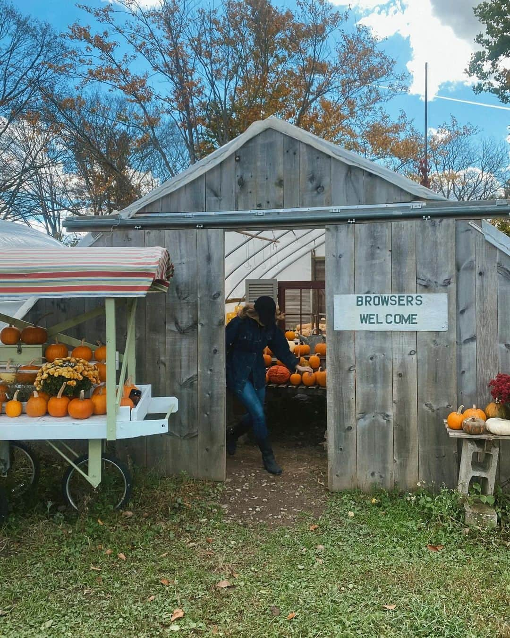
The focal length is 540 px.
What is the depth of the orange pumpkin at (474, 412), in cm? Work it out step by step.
Opposite edges: (462, 413), (486, 416)
Actual size ≈ 20.7 cm
Size in pixels = √((486 − 462)² + (416 − 413)²) = 24 px
Depth = focal length × actual size ÷ size in pixels = 540 × 20.7 ÷ 24 = 465.8 cm
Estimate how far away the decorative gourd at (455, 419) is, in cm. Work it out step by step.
Opposite edges: (461, 405), (461, 430)
Actual size ≈ 21.5 cm
Size in pixels = 430 − 405 = 25 px
Depth = focal length × actual size ÷ size in pixels = 540 × 21.5 ÷ 25 = 464.4 cm
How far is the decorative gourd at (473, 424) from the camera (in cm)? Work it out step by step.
Opposite edges: (462, 425), (485, 425)
Actual size ≈ 19.3 cm
Size in pixels = 485 − 462 = 23 px
Depth = focal length × actual size ÷ size in pixels = 540 × 19.3 ÷ 23 = 453.1 cm
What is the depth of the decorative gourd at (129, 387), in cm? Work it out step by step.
Opposite edges: (130, 377), (127, 397)
Actual size ≈ 17.1 cm
Size in pixels = √((130 − 127)² + (397 − 377)²) = 20 px
Depth = focal length × actual size ÷ size in pixels = 540 × 17.1 ÷ 20 = 461.7 cm
